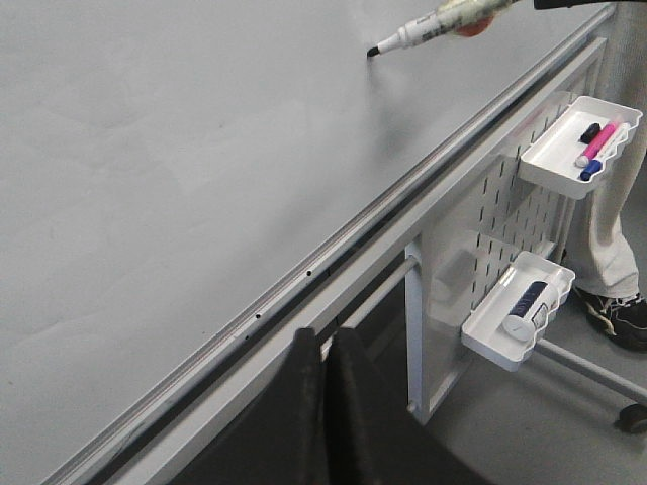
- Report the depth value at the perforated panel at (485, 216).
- 23.5 inches
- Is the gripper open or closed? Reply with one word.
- Closed
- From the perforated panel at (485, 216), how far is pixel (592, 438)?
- 27.6 inches
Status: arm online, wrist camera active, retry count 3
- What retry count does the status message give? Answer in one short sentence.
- The retry count is 3.
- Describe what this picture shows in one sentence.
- A large whiteboard-like surface with a metal frame fills the left side, with a marker over its far end, a perforated panel and two small white trays on the right, someone's leg and shoe behind them, and a dark gripper at the bottom.
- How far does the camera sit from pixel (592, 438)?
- 39.9 inches
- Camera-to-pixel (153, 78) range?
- 8.0 inches
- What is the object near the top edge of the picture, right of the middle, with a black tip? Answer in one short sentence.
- It is a white marker with a black tip.
